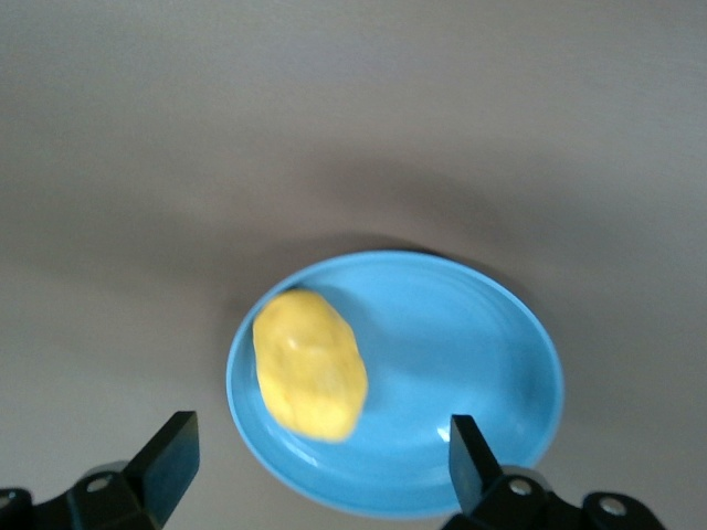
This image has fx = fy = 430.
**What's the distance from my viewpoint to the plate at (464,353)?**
0.259 metres

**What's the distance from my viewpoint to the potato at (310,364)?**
0.218 metres

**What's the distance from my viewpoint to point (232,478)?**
0.330 metres

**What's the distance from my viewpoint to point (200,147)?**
0.226 metres

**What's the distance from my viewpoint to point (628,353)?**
0.258 metres

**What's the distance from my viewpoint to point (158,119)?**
0.222 metres

